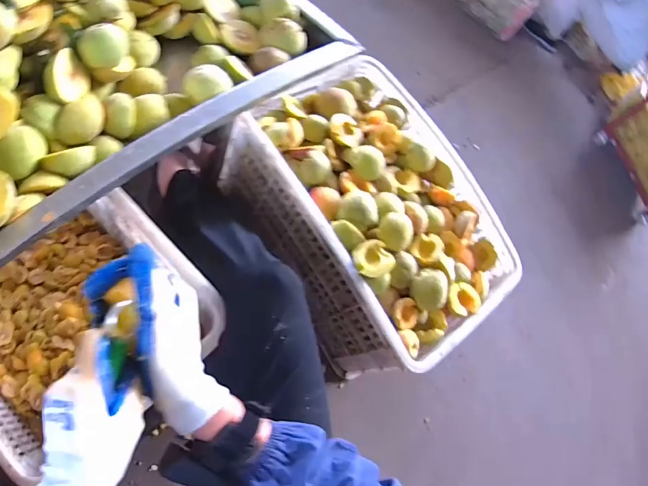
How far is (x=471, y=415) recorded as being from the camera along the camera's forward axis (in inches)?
32.43

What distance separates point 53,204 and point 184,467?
272 mm

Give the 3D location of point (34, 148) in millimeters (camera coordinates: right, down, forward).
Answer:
(-270, -105, 334)

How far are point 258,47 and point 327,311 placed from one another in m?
0.456

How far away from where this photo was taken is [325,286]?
0.716m

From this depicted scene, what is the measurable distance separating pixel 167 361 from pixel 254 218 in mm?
518

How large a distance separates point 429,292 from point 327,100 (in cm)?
38.8

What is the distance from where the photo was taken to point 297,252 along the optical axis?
29.60 inches

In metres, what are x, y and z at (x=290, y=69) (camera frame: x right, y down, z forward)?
(-0.028, -0.216, 0.496)

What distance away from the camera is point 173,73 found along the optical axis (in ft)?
1.743

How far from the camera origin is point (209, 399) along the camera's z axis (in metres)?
0.301

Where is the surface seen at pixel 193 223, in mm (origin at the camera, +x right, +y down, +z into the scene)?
(-198, -31, 623)

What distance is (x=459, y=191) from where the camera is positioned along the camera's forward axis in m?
0.820

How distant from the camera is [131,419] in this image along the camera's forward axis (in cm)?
26.7

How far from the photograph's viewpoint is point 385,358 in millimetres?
676

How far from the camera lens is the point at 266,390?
0.446 metres

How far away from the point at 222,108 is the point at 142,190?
1.573 ft

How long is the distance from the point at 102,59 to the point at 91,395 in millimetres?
347
